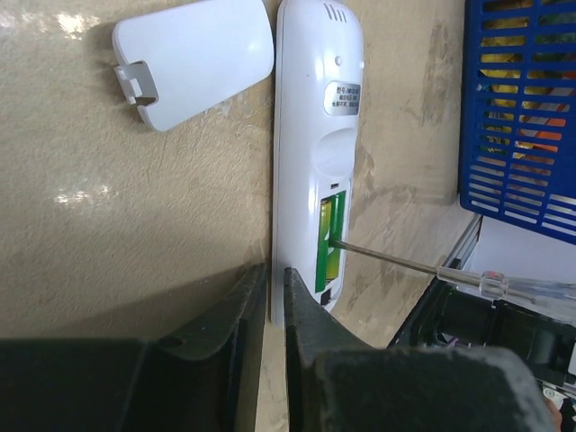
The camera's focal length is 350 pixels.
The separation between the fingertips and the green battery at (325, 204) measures 4 centimeters.
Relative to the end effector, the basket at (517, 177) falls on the right.
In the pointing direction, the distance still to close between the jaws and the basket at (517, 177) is 22 centimeters.
